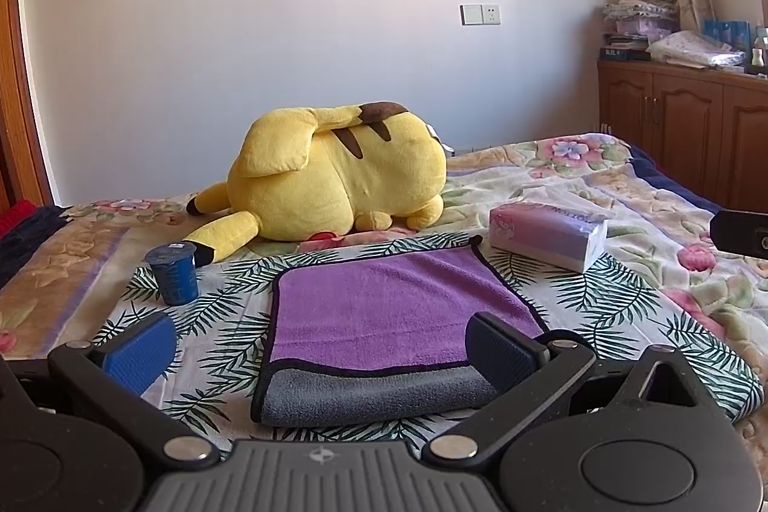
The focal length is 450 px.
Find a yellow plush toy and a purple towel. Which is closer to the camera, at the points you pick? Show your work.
Yellow plush toy: at (307, 173), depth ≈ 73.5 cm
Purple towel: at (365, 342), depth ≈ 43.9 cm
Comparison: 43.9 < 73.5
Closer to the camera: purple towel
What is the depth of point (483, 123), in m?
1.781
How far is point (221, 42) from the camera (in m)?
1.639
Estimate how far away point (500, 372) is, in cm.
11.0
